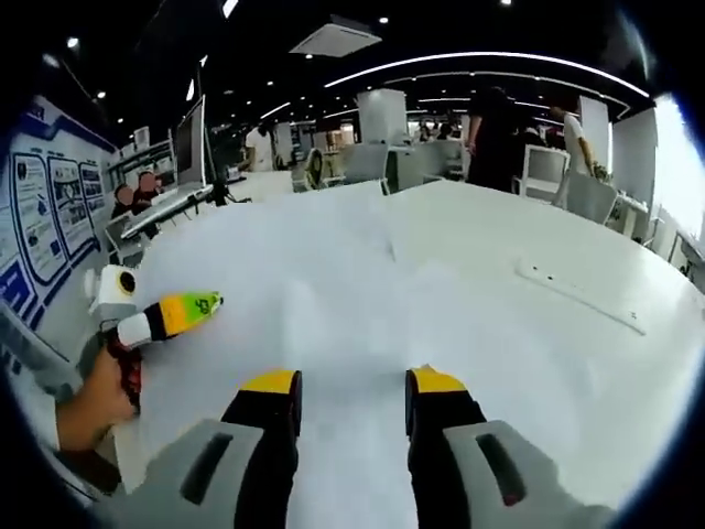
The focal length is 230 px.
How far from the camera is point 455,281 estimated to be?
30.0 cm

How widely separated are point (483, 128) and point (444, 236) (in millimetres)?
1942

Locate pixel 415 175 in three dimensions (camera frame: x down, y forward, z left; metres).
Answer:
(-1.386, 3.221, -0.947)

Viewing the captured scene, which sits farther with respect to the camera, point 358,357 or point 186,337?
point 186,337

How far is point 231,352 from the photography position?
0.733 ft

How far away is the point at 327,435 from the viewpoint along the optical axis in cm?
14.5

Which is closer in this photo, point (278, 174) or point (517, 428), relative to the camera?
point (517, 428)

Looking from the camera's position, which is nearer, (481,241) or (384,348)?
(384,348)

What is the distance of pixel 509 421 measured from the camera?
0.125 m

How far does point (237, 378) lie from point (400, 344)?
0.559 ft

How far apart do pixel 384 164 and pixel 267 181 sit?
1.079 metres

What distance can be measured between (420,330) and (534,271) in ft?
0.784

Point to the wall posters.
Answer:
(50,225)

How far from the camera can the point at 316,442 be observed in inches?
5.50

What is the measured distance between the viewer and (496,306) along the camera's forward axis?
24.6 centimetres

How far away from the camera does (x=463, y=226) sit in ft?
1.519

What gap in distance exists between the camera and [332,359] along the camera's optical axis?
0.212m

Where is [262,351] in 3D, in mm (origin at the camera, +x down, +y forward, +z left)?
(90, 225, 97)
